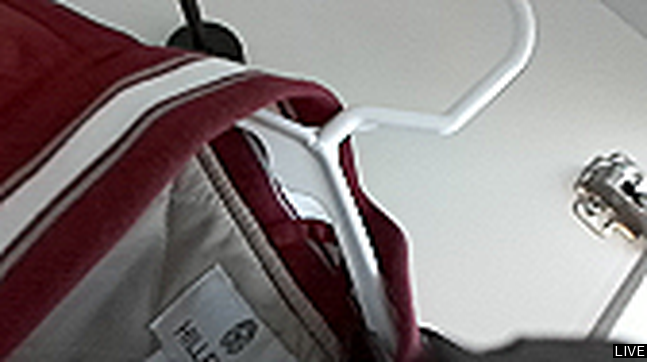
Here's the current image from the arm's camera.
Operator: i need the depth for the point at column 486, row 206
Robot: The camera is 21.7 centimetres from the point at column 486, row 206.
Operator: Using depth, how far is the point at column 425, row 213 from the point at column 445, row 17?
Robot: It's about 14.2 centimetres.
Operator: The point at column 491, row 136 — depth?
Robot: I'd estimate 23.2 centimetres.
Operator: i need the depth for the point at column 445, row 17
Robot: The camera is 24.3 centimetres from the point at column 445, row 17.
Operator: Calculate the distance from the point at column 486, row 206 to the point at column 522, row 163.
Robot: 4.5 centimetres
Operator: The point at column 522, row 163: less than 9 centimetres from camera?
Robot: no
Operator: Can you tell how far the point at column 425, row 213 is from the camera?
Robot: Roughly 21.2 centimetres from the viewpoint.
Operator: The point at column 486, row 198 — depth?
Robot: Looks like 21.8 centimetres.
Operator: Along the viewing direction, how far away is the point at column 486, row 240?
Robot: Somewhere near 21.4 centimetres.
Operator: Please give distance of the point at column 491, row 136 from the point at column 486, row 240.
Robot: roughly 7.1 centimetres
